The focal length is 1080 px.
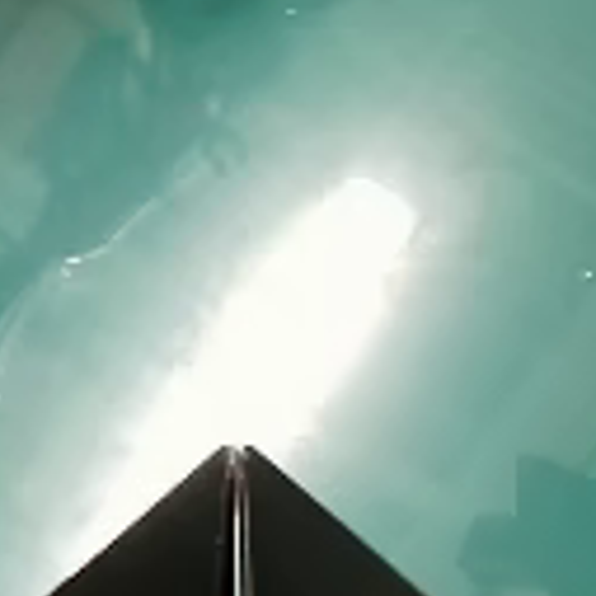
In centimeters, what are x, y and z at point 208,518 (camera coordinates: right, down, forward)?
(-1.1, 2.8, 13.7)

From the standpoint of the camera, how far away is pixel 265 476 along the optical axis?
0.15 metres

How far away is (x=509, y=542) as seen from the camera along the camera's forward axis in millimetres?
346

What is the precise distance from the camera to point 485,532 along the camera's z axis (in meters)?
0.35

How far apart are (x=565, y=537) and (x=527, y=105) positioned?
13.9 cm

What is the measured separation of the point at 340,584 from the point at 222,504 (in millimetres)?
29

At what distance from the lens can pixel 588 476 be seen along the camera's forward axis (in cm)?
34.4

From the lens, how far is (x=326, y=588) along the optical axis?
0.12 metres

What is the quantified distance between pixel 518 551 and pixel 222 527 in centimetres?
22.7

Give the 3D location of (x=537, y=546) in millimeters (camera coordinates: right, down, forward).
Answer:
(74, 77, 344)

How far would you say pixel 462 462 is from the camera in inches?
13.86

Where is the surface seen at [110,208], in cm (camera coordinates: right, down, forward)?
(-6.8, -3.3, 38.8)

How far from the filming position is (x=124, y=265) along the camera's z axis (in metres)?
0.38

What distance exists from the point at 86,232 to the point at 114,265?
0.02m

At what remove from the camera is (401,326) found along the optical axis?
1.190 ft

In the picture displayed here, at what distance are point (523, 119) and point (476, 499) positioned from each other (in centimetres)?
12.5

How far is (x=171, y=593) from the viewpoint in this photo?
115 millimetres

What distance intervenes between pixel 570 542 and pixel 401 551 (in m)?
0.05
